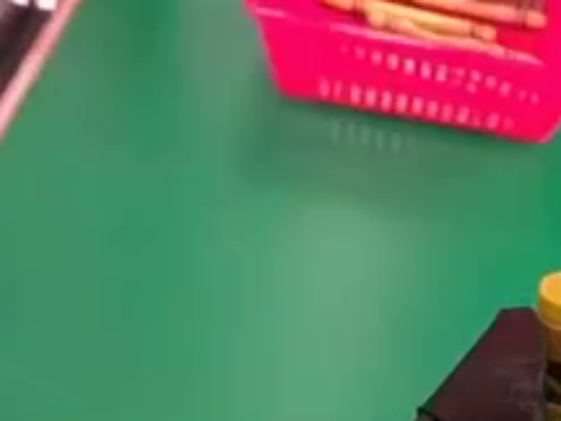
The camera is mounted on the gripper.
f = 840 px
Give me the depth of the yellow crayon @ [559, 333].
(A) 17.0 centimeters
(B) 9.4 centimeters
B

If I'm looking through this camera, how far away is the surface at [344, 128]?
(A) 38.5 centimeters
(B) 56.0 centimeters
A

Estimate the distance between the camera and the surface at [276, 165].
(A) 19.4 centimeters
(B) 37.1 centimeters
B

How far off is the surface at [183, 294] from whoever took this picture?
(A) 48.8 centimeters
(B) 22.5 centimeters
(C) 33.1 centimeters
C

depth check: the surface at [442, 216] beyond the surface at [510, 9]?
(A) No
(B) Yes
A

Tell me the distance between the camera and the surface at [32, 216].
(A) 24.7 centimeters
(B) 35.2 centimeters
B

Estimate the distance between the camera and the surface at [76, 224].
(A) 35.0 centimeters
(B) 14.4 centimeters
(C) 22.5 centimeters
A

